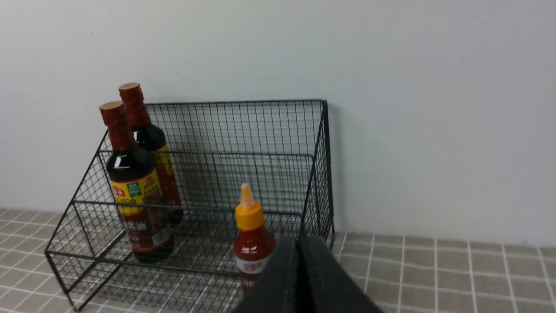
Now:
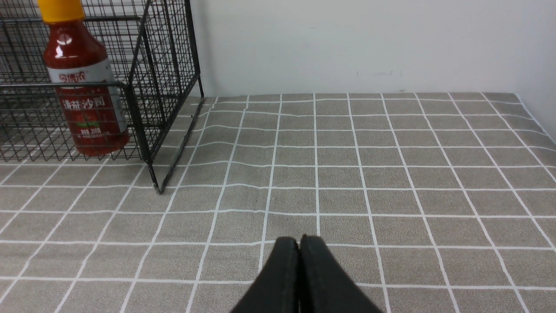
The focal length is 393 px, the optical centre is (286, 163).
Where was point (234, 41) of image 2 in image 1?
[364, 195]
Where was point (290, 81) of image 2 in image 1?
[413, 228]
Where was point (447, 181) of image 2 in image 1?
out of view
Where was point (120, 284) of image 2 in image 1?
out of view
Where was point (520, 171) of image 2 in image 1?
out of view
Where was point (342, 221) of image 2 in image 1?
out of view
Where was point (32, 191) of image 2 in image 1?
out of view
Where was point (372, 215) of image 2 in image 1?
out of view
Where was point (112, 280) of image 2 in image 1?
out of view
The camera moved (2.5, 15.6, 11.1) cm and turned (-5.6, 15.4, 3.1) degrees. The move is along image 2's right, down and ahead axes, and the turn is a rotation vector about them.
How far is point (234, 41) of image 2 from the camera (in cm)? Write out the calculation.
In image 1: (364, 195)
Lens distortion: small
Corrected for the turn = (364, 195) rotated by (5.6, -15.4, -3.1) degrees = (258, 155)
Shift in y = 155 - 41 = 114 px
Pixels from centre = 155 - 163 = -8 px
Depth = (focal length * move down - pixels from centre * move ahead) / shift = (393 * 15.6 - (-8) * 11.1) / 114 = (6130.8 - (-88.8)) / 114 = 6219.6 / 114 = 54.6 cm
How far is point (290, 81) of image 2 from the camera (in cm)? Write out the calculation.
In image 1: (413, 228)
Lens distortion: small
Corrected for the turn = (413, 228) rotated by (5.6, -15.4, -3.1) degrees = (305, 183)
Shift in y = 183 - 81 = 102 px
Pixels from centre = 183 - 163 = 20 px
Depth = (focal length * move down - pixels from centre * move ahead) / shift = (393 * 15.6 - 20 * 11.1) / 102 = (6130.8 - 222) / 102 = 5908.8 / 102 = 57.9 cm
